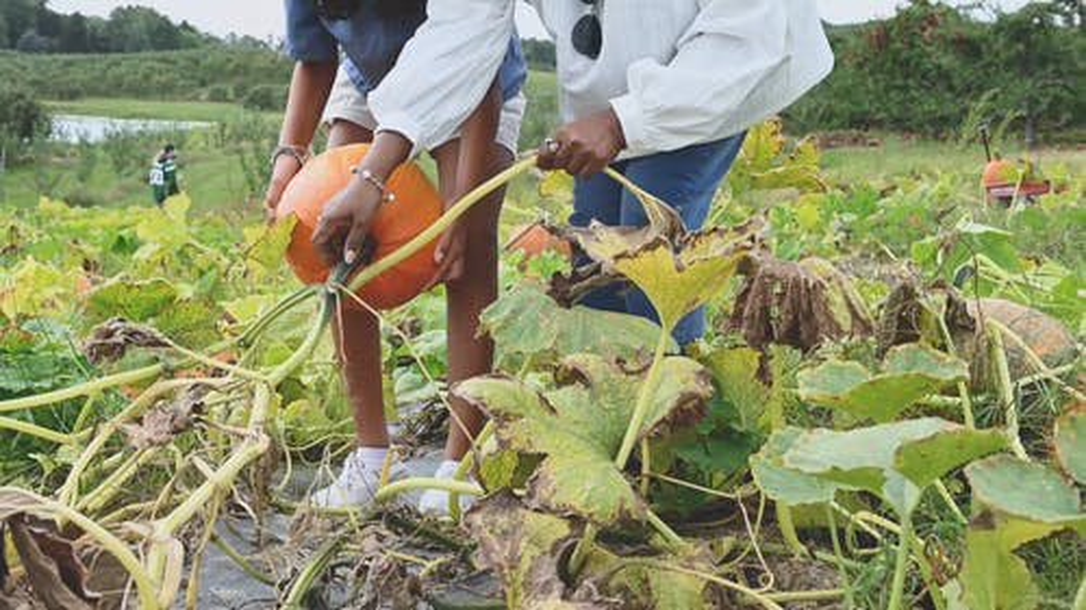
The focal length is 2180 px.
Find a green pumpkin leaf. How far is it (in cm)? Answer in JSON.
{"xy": [585, 428], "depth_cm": 321.0}
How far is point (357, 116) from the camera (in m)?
4.351
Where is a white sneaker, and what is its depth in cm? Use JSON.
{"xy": [355, 483], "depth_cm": 408.5}
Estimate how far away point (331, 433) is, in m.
4.537
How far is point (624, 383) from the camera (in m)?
3.271
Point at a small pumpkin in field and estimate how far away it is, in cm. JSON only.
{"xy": [381, 229], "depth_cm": 385.3}
